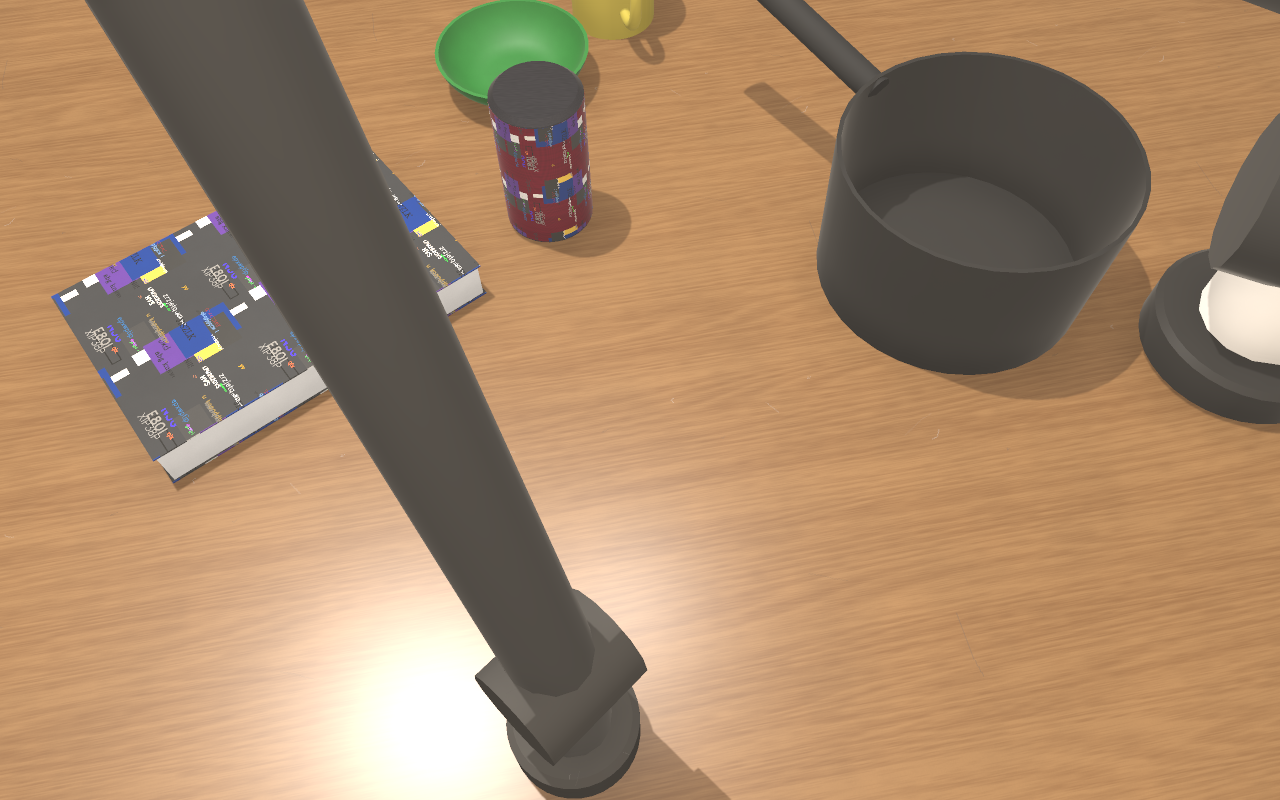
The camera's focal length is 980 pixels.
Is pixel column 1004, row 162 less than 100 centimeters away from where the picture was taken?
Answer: Yes
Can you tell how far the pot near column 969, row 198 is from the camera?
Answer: About 76.8 centimeters
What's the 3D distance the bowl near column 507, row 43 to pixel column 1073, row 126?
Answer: About 47.3 centimeters
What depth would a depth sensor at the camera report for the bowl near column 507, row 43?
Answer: About 86.8 centimeters
